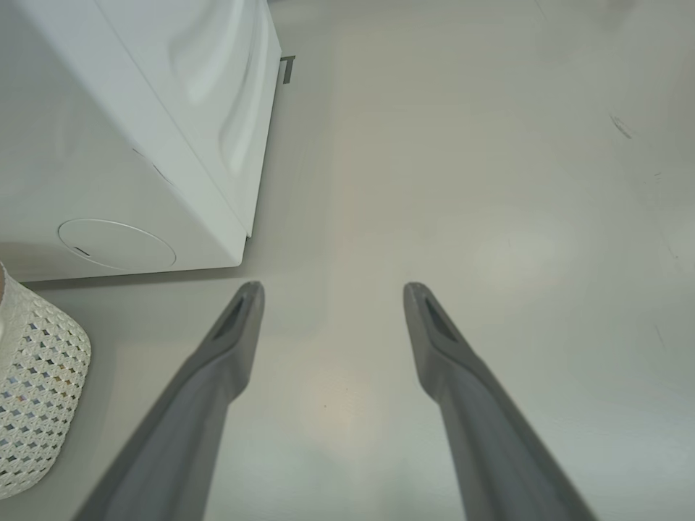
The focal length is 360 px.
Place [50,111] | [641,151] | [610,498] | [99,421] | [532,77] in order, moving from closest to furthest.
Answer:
1. [50,111]
2. [610,498]
3. [99,421]
4. [641,151]
5. [532,77]

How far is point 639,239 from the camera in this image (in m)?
0.39

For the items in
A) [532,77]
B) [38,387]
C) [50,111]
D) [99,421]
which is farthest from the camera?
[532,77]

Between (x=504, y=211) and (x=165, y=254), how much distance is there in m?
0.38

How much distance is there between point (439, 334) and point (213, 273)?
1.278ft

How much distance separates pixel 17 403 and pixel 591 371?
509 mm

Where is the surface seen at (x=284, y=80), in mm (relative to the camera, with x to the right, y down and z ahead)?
(-117, -324, 660)

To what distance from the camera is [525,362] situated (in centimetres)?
33.2

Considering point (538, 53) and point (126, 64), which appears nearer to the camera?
point (126, 64)

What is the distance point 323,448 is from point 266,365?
0.10m

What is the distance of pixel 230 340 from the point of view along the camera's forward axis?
0.08 m

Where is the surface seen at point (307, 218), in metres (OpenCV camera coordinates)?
(-0.055, -0.055, 0.468)

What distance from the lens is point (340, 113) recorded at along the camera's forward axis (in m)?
0.58

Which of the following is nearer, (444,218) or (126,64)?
(126,64)

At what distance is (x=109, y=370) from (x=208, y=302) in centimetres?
13.4

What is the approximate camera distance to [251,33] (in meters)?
0.51

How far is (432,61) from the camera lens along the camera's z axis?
616mm

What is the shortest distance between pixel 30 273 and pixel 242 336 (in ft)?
1.54

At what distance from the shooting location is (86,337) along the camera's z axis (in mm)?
391

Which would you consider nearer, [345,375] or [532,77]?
[345,375]

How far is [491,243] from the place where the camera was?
1.336 feet

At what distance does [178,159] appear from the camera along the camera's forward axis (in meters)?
0.29

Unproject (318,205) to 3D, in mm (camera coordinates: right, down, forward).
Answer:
(-41, -72, 477)
